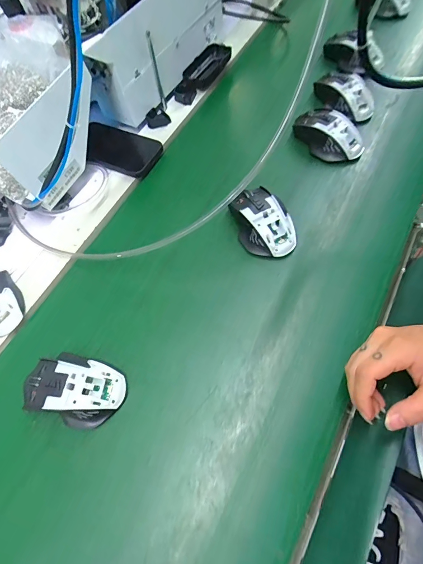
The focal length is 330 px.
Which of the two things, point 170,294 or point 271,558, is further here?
point 170,294

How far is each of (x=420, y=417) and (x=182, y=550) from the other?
25.8 centimetres

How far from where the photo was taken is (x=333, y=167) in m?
0.520

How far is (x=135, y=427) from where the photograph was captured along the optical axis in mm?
381

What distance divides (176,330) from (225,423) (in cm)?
13.3

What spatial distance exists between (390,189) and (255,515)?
0.462 m

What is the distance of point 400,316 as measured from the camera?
0.468 meters

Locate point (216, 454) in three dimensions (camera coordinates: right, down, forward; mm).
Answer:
(5, 183, 353)

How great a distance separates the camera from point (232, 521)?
32.8 cm

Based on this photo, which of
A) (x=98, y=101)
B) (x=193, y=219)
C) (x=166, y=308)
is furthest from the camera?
(x=193, y=219)

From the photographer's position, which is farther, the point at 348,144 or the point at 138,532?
the point at 348,144

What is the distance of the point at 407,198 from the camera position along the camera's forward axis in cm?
49.1

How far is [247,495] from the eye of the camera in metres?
0.336

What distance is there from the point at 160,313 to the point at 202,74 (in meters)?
0.444

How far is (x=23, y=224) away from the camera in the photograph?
516 mm

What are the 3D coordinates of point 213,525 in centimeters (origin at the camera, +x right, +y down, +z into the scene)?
(0.2, 24.1, 32.9)

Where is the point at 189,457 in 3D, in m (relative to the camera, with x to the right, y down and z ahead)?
(-0.023, 0.187, 0.355)

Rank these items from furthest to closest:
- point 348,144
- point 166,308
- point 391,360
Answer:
point 348,144 → point 166,308 → point 391,360

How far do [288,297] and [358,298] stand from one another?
91 mm

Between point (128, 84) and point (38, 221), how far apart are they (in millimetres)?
258

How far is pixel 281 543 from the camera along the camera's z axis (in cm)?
32.0

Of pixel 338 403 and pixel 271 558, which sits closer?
pixel 271 558

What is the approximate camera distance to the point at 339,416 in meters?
0.368
